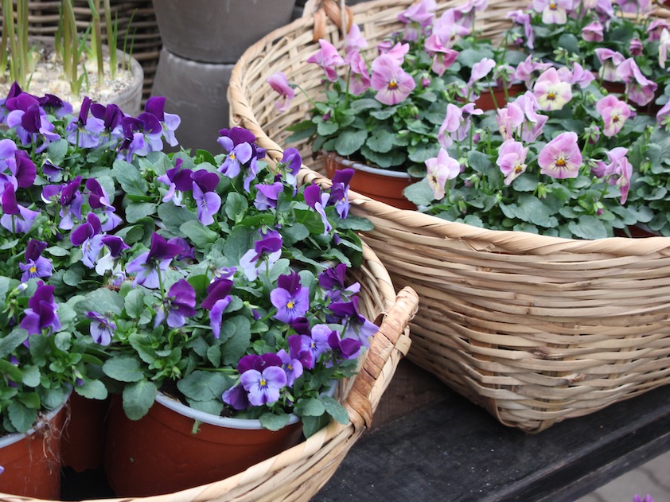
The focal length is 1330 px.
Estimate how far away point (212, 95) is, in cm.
173.4
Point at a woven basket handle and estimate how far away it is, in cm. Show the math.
Pixel: (382, 353)
Edge pixels: (356, 410), (411, 289)
Size in pixels = sqrt((411 - 356)^2 + (410 - 289)^2) = 133 px
Actual size ≈ 11.2 cm
Distance from the camera = focal length * actual size / size in pixels = 1330 * 11.2 / 133 = 112.0 cm
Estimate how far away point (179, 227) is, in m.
1.230
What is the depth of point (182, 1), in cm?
165.6
